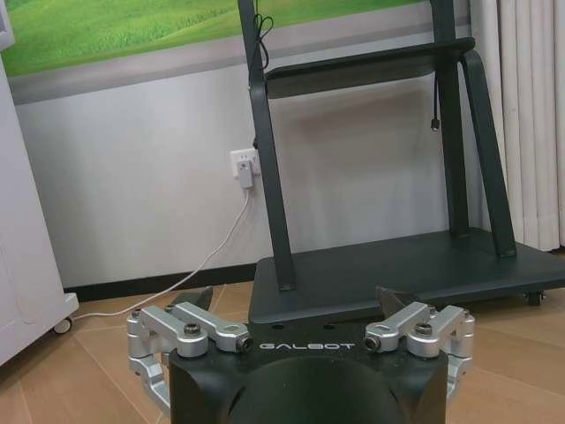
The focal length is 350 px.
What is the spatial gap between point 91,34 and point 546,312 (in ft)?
4.602

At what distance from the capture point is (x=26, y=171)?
863 mm

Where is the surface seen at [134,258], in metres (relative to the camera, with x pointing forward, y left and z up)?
(1.179, 0.491, -0.149)

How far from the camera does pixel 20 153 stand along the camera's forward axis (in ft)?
2.809

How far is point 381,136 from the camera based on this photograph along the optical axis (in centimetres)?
107.5

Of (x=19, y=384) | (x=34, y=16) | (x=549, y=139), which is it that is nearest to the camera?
(x=19, y=384)

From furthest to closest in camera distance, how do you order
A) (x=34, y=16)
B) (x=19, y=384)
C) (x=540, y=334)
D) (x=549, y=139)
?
(x=34, y=16)
(x=549, y=139)
(x=19, y=384)
(x=540, y=334)

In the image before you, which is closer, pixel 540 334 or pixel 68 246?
pixel 540 334

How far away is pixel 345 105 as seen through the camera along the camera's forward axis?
1.061 metres

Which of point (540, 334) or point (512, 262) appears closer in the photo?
point (540, 334)

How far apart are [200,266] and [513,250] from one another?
0.893m

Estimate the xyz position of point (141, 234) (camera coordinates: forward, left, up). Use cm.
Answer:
(116.3, 46.0, -6.6)

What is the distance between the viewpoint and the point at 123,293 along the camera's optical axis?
1192 millimetres

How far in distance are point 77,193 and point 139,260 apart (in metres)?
0.303

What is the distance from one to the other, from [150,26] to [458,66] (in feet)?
3.048

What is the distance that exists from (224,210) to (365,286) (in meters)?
0.548

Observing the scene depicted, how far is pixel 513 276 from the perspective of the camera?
70.2 cm

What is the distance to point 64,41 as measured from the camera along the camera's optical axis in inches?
41.76

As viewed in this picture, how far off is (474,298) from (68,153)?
1.218 meters

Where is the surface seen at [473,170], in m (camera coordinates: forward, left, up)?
(1.044, -0.593, 0.133)

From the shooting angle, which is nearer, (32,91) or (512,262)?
(512,262)

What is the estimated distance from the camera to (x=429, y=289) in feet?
2.333

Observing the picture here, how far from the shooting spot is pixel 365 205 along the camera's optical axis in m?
1.112
